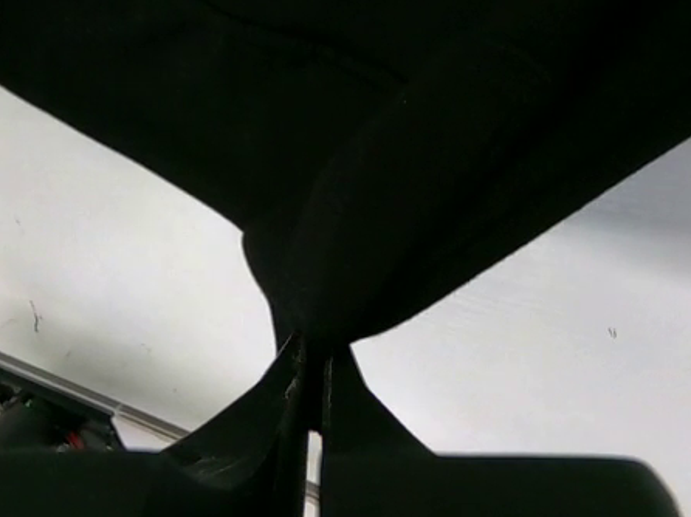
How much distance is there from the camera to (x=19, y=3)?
28.7 centimetres

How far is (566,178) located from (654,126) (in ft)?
0.09

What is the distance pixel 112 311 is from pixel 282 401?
0.35 meters

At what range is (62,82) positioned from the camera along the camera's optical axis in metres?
0.30

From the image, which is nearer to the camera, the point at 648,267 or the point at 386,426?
the point at 386,426

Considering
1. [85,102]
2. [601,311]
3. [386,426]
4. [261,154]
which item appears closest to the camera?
[386,426]

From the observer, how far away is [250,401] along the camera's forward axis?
0.326 ft

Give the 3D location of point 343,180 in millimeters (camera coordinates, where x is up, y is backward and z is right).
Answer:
(25, -195, -1)

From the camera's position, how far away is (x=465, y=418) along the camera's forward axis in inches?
12.15

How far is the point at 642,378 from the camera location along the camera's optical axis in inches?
9.67

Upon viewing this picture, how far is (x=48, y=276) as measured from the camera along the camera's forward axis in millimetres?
433

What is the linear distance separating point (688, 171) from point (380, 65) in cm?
10.8

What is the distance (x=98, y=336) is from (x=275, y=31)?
30.3cm

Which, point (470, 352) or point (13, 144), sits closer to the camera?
point (470, 352)

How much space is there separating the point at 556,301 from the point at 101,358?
359 millimetres

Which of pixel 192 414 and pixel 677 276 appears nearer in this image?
pixel 677 276

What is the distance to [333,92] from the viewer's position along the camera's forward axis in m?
0.23

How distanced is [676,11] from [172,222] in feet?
0.83

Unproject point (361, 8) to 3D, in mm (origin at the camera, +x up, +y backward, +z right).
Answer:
(86, -210, 6)

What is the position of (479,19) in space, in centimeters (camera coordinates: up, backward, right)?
(7.1, -18.2, 4.0)

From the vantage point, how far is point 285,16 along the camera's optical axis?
0.743 feet

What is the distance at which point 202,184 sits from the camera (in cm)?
28.8

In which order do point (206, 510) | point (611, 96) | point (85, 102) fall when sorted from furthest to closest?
point (85, 102)
point (611, 96)
point (206, 510)
